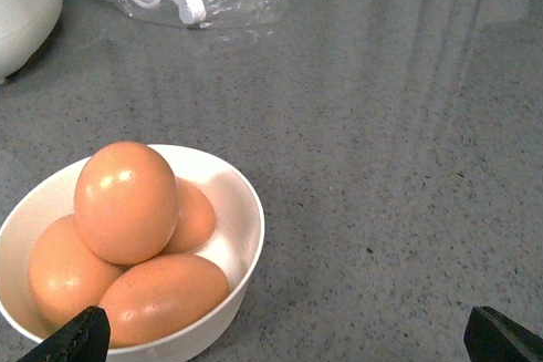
> open gripper how much for the egg located at (126, 197) in millimetres? Reply in plain English.
In reality, the egg located at (126, 197) is 39 millimeters wide.
> So which is further, the egg located at (126, 197) or the white bowl? Reply in plain English.
In this photo, of the egg located at (126, 197) and the white bowl, the more distant one is the white bowl.
